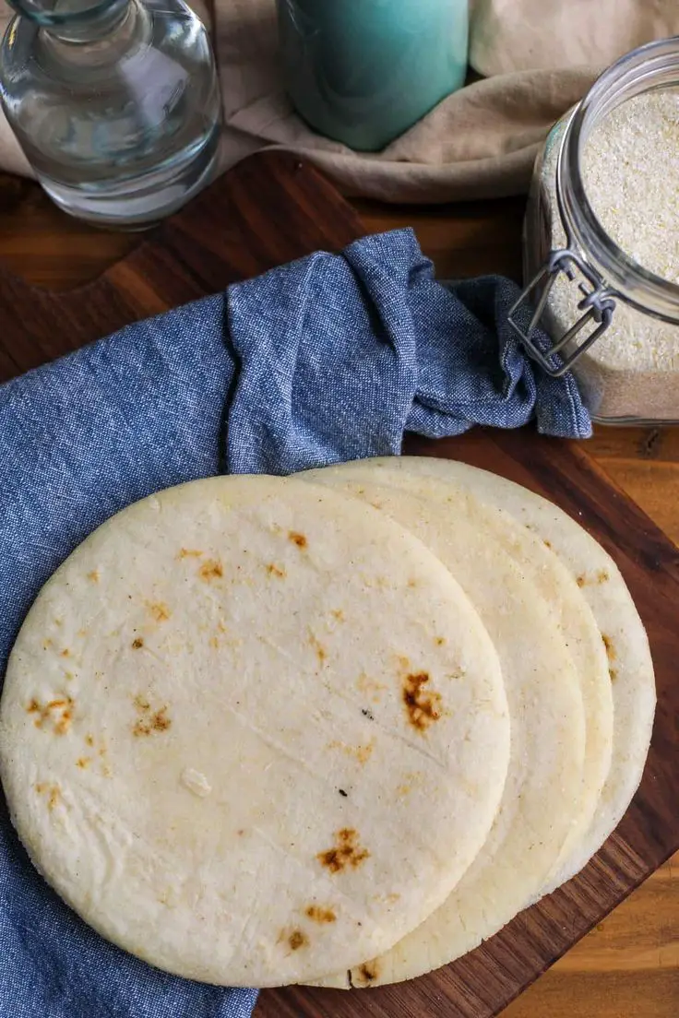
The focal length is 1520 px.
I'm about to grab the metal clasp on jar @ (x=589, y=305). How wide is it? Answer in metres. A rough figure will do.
0.03m
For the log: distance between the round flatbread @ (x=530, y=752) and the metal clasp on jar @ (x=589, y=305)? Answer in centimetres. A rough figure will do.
16cm
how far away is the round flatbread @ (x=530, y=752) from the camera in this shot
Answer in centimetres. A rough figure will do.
53cm
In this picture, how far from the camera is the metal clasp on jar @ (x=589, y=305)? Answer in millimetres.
524mm
